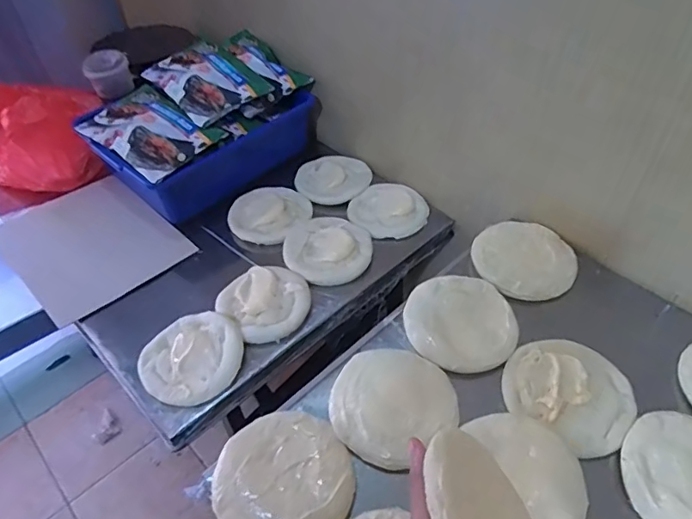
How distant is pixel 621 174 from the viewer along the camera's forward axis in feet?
2.229

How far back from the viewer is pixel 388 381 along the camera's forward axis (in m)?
0.613

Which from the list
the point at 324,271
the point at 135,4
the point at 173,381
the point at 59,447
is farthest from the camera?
the point at 59,447

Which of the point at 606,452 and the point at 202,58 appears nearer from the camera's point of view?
the point at 606,452

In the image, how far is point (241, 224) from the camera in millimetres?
953

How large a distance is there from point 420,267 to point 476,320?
0.281 meters

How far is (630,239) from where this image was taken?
2.397 feet

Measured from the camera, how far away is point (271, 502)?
542 mm

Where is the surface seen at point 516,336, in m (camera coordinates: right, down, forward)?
(0.223, 0.101, 0.674)

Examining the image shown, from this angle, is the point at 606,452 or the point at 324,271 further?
the point at 324,271

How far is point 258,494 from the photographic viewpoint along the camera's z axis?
0.546m

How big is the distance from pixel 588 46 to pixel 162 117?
2.315 ft

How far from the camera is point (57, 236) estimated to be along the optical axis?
111.9cm

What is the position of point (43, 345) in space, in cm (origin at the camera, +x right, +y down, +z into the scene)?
(-96.2, 27.5, 168.1)

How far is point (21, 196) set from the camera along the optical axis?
3.612ft

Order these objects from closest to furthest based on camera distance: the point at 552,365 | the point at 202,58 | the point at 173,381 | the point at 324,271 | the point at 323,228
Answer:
the point at 552,365 → the point at 173,381 → the point at 324,271 → the point at 323,228 → the point at 202,58

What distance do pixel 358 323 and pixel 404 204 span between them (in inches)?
9.97

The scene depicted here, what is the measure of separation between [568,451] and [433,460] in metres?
0.276

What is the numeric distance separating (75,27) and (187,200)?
601 millimetres

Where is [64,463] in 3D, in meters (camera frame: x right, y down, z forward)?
(-0.762, 0.555, 1.433)

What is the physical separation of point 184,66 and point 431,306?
694mm

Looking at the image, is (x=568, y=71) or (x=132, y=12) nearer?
(x=568, y=71)

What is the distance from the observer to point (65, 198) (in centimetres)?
107.0
